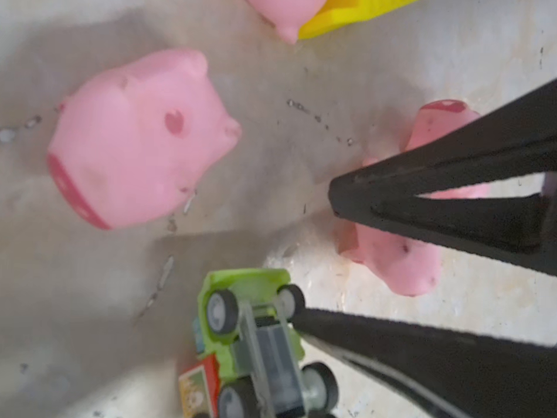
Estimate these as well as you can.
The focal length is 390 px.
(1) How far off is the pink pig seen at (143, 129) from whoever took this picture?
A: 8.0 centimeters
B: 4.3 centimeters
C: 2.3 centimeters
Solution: A
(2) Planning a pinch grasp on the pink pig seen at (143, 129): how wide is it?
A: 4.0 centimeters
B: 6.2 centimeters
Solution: A
